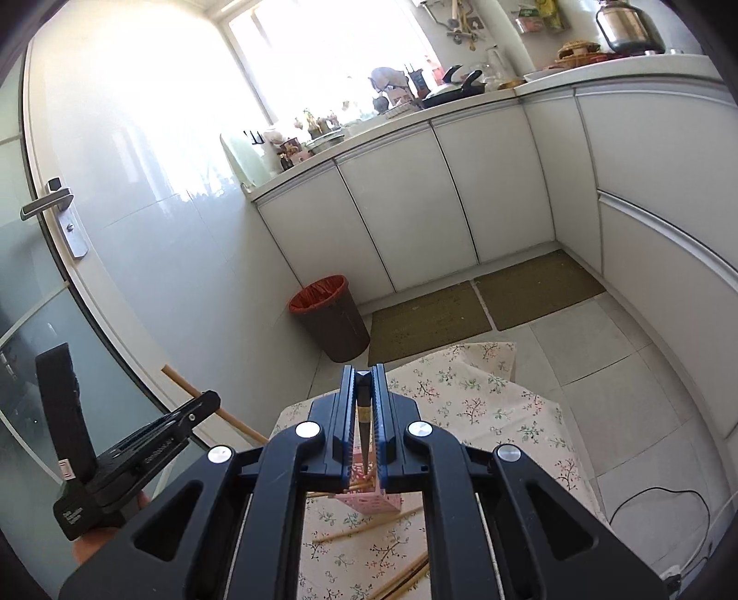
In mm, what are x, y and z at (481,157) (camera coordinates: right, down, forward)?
(460, -578, 935)

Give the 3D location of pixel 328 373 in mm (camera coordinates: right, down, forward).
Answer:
(-150, 289, 1174)

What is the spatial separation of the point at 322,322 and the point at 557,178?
42.75 inches

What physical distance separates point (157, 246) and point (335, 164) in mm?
719

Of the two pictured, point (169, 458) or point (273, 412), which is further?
point (273, 412)

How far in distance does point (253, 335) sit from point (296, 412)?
0.38m

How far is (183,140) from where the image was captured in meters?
0.75

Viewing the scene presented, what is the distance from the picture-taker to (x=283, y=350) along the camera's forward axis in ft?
3.46

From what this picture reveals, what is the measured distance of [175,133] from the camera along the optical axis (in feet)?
2.34

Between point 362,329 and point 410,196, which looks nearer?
point 410,196

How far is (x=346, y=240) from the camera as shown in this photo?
1.19 metres

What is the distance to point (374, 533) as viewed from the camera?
1.102ft

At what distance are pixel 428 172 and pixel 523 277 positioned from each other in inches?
23.62

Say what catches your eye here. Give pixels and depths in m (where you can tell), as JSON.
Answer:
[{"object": "dark chopstick", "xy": [363, 416]}, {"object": "floral cloth", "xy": [485, 406], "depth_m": 0.455}, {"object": "pink holder", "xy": [369, 501], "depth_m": 0.331}]

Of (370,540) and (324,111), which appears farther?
(324,111)

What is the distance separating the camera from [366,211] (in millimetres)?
1112

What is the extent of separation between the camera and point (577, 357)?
2.224ft

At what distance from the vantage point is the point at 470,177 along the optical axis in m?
0.99
